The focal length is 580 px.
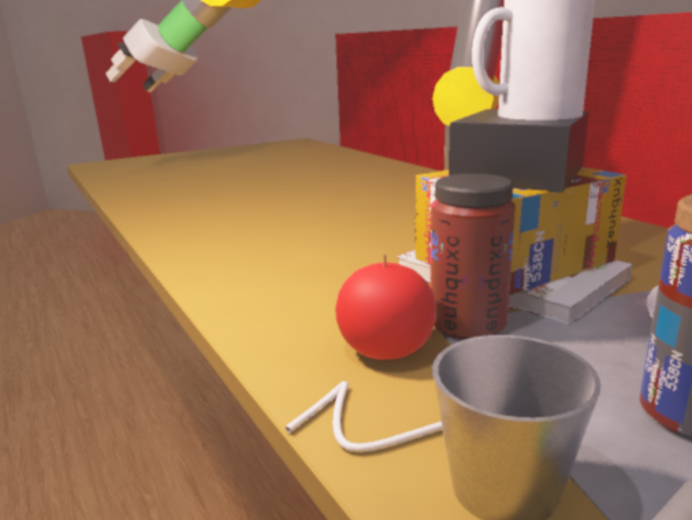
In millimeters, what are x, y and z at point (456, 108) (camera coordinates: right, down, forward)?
(143, -195, 753)

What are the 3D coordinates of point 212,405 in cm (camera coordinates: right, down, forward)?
(-38.9, 42.6, 170.0)

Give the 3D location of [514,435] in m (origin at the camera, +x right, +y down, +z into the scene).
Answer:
(0.080, 0.083, 0.270)

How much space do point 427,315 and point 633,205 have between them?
25.66 inches

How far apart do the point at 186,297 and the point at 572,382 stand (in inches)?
16.57

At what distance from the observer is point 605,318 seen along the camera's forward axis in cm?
52.7

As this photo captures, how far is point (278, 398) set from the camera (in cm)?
43.0

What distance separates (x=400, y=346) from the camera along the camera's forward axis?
0.446 m

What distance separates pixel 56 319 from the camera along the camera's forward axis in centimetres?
231.6

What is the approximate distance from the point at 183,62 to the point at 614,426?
83.2 cm

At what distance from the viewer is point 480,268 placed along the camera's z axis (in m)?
0.470

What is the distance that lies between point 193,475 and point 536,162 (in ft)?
3.993

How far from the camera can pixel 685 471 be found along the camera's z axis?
0.333 meters

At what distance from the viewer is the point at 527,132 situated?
518mm

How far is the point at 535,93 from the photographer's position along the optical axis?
539 millimetres

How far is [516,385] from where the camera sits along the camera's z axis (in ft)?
1.133

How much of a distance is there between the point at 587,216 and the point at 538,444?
0.353 meters
